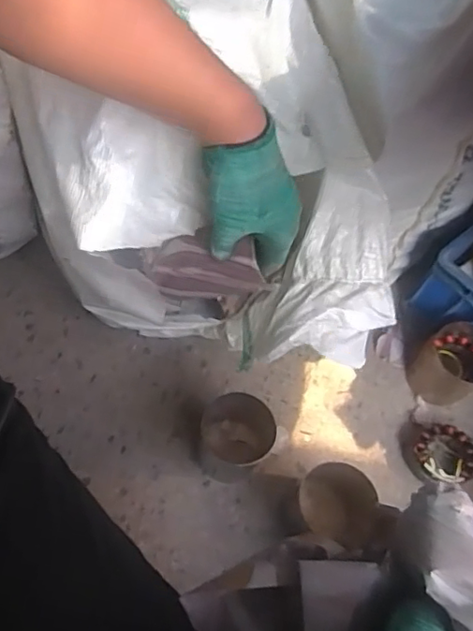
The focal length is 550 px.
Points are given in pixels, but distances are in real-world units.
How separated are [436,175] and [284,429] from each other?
0.39 metres

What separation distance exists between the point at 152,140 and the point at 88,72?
0.395 feet

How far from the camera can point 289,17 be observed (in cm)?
57.3

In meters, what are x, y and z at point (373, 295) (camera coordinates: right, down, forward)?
(0.134, -0.018, 0.581)

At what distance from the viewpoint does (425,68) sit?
0.54m

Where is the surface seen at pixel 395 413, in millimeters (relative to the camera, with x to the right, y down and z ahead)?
(230, 149, 844)

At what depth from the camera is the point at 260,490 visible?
765mm

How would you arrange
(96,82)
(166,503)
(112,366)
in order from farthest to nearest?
(112,366)
(166,503)
(96,82)

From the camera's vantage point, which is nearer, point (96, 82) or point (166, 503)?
point (96, 82)

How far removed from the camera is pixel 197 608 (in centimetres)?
34.7

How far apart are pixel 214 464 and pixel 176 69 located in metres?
0.54

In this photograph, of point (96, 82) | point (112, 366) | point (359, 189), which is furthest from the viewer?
point (112, 366)

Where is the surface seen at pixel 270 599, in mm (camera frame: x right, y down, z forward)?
(20, 183, 347)

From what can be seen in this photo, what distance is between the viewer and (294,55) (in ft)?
1.88

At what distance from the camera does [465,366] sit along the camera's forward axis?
2.749 feet

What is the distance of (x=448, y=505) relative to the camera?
29.7 cm

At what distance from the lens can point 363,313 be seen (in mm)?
578

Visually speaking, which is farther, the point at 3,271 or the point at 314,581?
the point at 3,271

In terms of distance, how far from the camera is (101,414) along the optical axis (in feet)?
2.59

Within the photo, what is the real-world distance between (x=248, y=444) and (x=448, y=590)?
0.51 meters

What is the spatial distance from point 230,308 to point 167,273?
0.556 feet

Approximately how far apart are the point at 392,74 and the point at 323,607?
0.46 meters

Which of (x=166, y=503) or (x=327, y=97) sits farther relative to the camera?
(x=166, y=503)
